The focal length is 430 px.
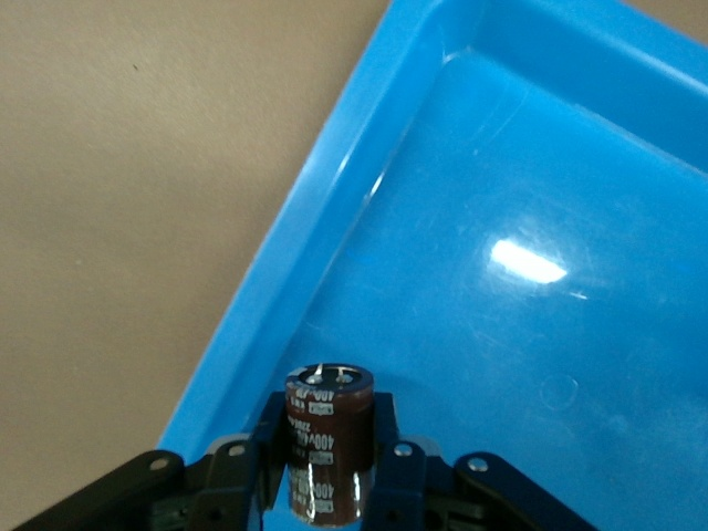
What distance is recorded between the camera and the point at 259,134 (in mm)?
185

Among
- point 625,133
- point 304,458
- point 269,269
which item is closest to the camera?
point 304,458

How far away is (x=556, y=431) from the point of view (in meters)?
0.18

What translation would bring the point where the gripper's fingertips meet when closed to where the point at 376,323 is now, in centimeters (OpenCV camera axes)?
(1.9, -3.9, 2.0)

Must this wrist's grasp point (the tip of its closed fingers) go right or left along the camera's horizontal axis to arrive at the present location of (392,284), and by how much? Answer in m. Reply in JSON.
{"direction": "right", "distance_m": 0.025}

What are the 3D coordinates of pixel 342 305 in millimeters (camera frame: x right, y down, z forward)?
(-6, 15, 184)

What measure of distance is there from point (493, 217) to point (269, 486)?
0.13 m

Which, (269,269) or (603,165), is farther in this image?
(603,165)

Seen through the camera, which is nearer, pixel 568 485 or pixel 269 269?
pixel 269 269

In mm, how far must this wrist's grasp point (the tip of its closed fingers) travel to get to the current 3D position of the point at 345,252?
72

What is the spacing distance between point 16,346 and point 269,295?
5.30 inches

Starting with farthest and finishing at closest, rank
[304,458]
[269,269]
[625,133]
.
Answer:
[625,133], [269,269], [304,458]

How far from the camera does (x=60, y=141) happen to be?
18.9 cm

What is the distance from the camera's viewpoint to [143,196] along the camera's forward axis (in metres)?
0.19

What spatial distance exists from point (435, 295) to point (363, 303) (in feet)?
0.10

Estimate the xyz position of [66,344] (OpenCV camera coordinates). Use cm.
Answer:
(-13.4, 3.4, 19.6)

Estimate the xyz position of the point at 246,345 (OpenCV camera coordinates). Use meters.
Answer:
(-0.041, 0.028, 0.158)

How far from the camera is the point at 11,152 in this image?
191 millimetres

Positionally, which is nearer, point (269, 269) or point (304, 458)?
point (304, 458)

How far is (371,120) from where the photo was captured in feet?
0.49

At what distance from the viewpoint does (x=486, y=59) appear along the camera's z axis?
6.93 inches

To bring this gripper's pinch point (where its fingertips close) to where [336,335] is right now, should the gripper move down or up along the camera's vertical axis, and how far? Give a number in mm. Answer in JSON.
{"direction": "up", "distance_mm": 34}

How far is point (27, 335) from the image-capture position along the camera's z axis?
0.643 ft

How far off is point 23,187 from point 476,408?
22.4cm

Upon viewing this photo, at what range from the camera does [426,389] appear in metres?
0.18

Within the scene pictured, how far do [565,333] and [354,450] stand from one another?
0.11 metres

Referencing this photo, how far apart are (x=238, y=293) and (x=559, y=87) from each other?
15.2cm
